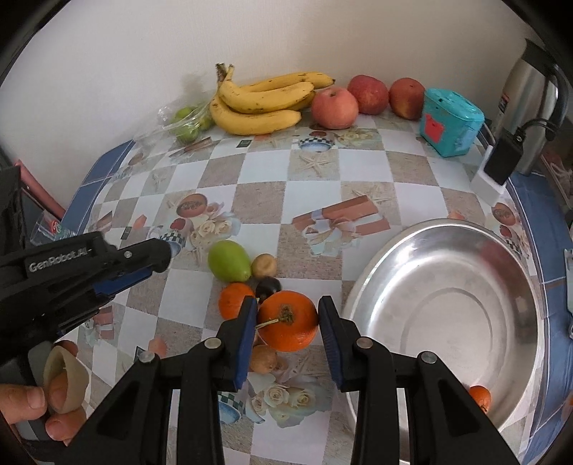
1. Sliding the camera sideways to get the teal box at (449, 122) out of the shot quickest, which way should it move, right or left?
left
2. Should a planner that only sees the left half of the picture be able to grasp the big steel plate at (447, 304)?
no
